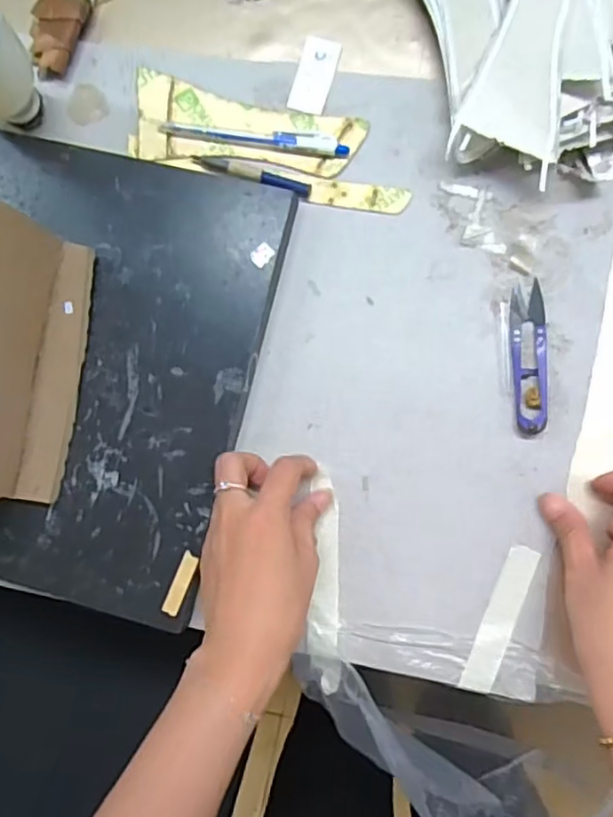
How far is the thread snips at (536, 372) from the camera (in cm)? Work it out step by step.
Edges: (534, 277), (537, 435)
Actual size across the line of sight ≈ 10.5 cm
Size in pixels = √((537 - 534)² + (435 - 277)²) = 158 px
Focal length ≈ 640 px
Depth = focal length · actual size / size in pixels = 640 · 10.5 / 158 = 42.5 cm
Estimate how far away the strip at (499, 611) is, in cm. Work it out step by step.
Edges: (527, 546), (473, 691)
Actual size across the line of sight ≈ 10.1 cm
Size in pixels = √((527 - 473)² + (691 - 546)²) = 155 px
Depth = focal length · actual size / size in pixels = 640 · 10.1 / 155 = 41.7 cm
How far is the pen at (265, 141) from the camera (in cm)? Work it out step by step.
Edges: (160, 127), (349, 149)
Actual size across the line of sight ≈ 13.4 cm
Size in pixels = √((349 - 160)² + (149 - 127)²) = 190 px
Depth = focal length · actual size / size in pixels = 640 · 13.4 / 190 = 45.1 cm
